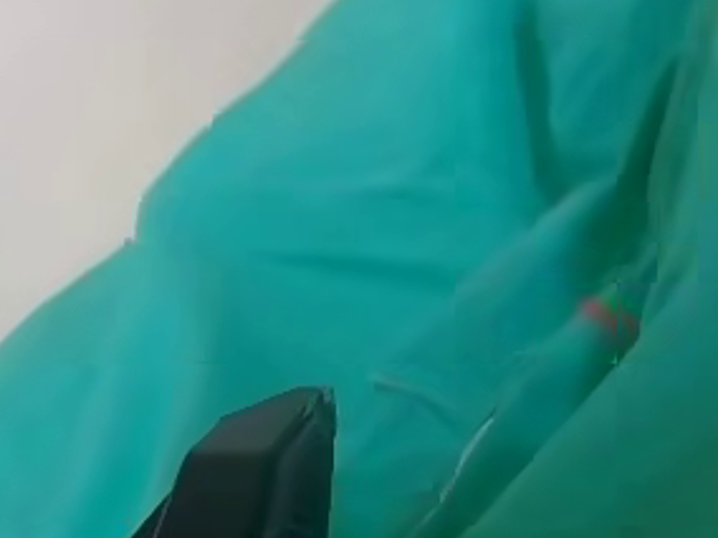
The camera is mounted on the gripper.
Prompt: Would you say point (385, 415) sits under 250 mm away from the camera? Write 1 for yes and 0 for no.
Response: 1

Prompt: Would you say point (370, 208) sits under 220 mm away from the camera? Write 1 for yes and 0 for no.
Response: 1

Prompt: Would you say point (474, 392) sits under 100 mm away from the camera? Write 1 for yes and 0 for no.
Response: 0

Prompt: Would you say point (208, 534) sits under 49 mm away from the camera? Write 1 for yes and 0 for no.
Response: 0

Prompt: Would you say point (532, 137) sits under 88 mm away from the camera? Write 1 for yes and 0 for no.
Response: 0

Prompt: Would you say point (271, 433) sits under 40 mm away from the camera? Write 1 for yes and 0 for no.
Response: 0

